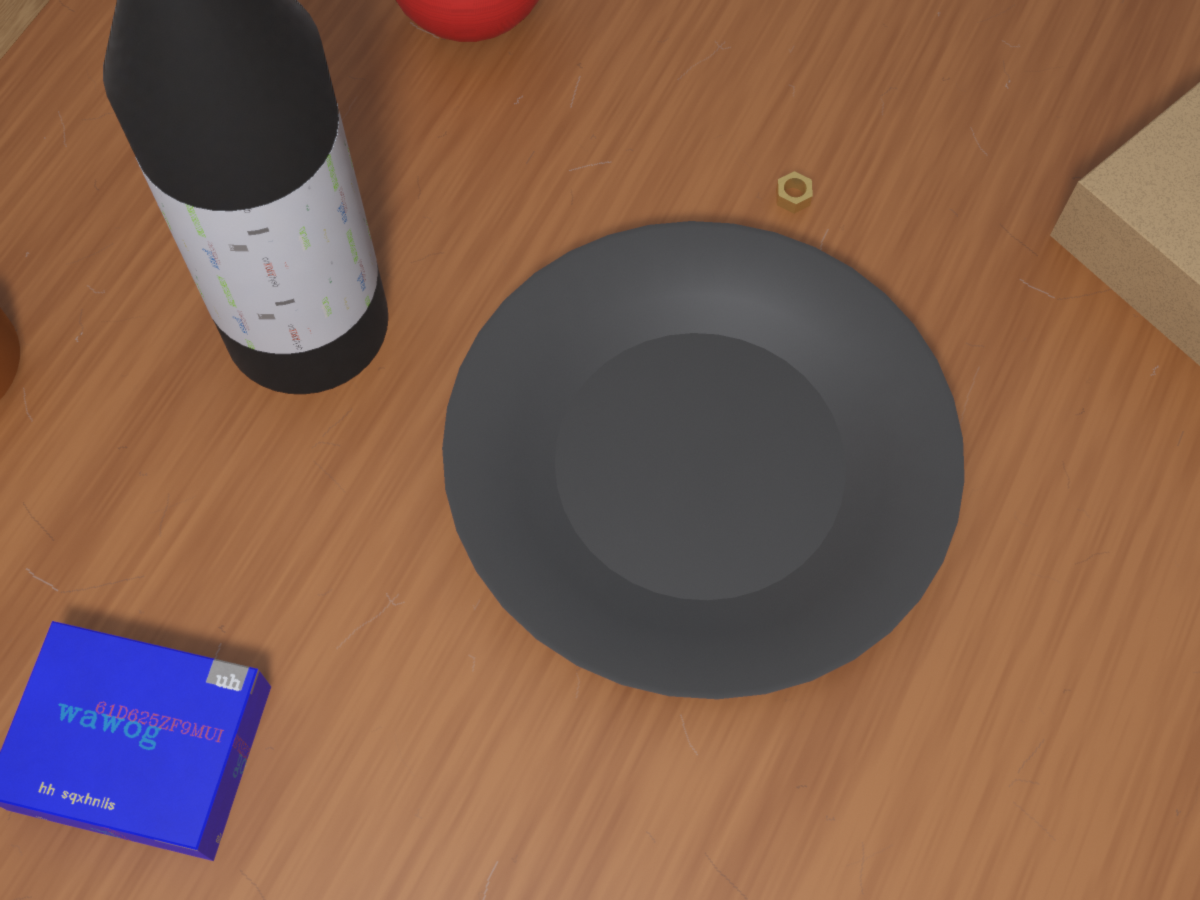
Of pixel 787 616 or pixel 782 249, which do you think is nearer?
pixel 787 616

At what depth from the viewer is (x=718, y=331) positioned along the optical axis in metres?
0.683

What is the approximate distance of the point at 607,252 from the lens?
26.79 inches

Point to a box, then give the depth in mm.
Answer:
[131,740], 581 mm

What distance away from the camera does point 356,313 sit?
25.15 inches

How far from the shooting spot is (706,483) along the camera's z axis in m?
0.654

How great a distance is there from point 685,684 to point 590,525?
0.086 m

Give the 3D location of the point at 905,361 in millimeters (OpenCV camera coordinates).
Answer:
(135, -39, 661)

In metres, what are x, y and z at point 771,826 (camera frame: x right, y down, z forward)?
(0.069, 0.151, 0.598)

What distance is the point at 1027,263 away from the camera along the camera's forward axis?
70.4 centimetres

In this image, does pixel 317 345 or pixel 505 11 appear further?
pixel 505 11

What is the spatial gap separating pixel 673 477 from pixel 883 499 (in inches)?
3.58

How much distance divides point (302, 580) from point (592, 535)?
0.125m

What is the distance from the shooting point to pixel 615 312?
0.681m

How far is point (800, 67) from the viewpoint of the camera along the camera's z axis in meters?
0.750

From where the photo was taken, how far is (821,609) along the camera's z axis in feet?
2.040

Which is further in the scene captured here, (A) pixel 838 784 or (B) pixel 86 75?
(B) pixel 86 75

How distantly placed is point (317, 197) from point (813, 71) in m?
0.303
